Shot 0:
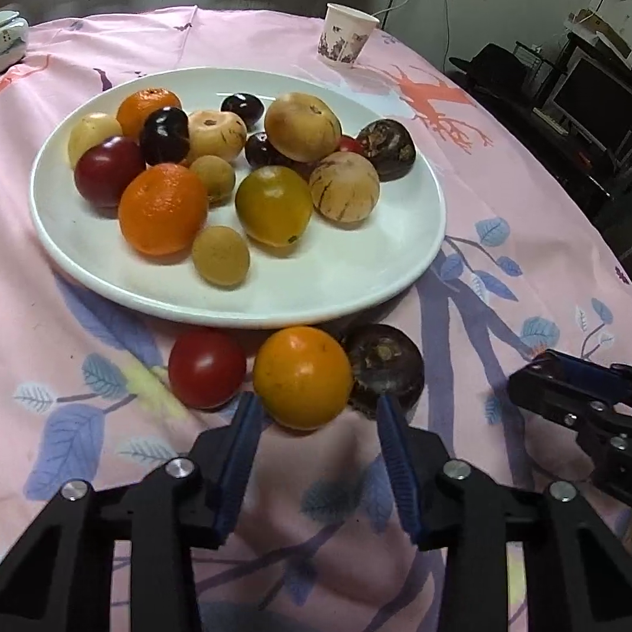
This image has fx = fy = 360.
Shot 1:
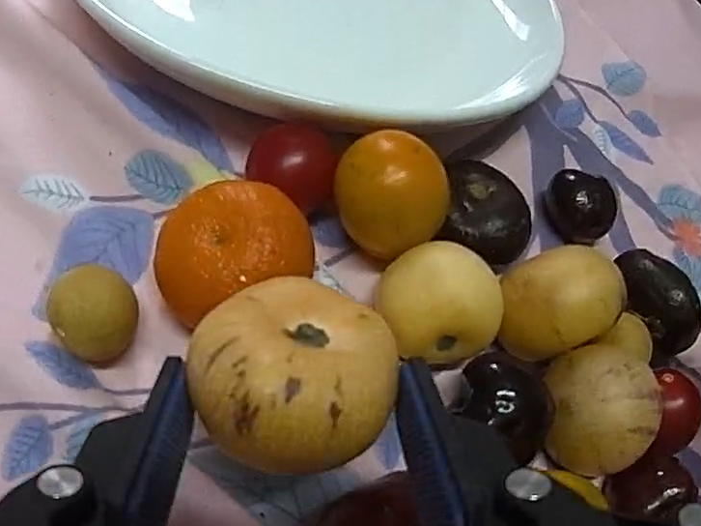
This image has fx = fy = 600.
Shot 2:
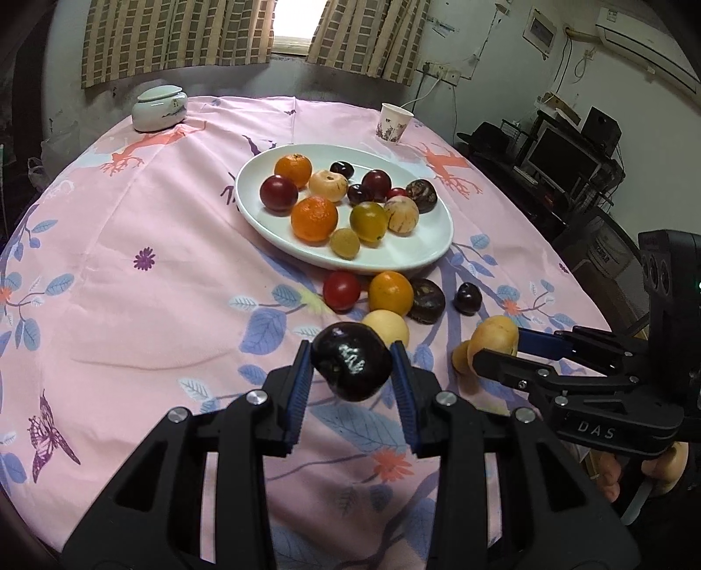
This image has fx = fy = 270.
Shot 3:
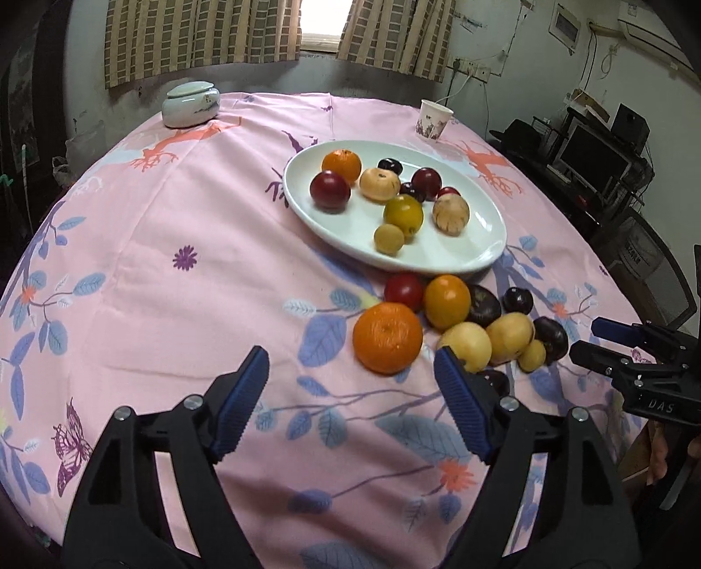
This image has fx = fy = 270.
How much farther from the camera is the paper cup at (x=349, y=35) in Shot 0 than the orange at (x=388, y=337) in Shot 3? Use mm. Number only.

209

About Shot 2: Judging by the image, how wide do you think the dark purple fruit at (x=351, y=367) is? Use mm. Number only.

29

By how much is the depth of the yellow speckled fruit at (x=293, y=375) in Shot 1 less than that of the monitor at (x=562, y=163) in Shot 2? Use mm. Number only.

940

